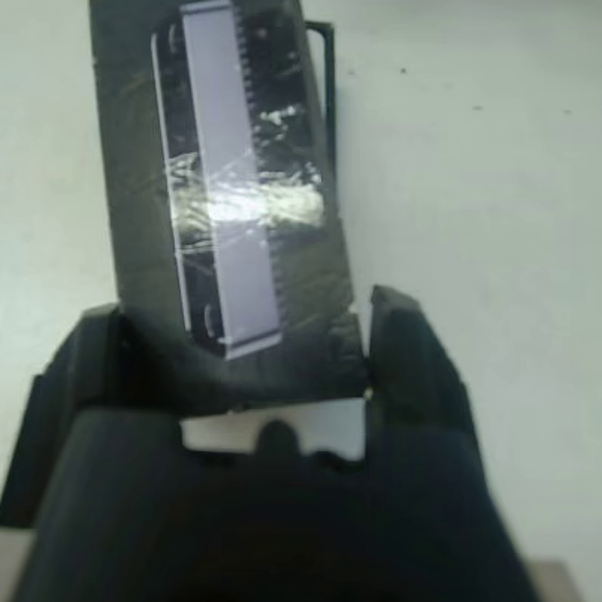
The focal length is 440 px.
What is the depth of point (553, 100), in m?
0.16
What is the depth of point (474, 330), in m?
0.14
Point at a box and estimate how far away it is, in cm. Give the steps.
Position in the image: (233, 281)
Opposite edges: (109, 210), (332, 175)
Size in pixels = √((332 − 109)² + (210 − 175)²) = 226 px
Physical size ≈ 5.1 cm
Depth = focal length × physical size / size in pixels = 440 × 5.1 / 226 = 9.9 cm
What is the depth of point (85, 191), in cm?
15.3
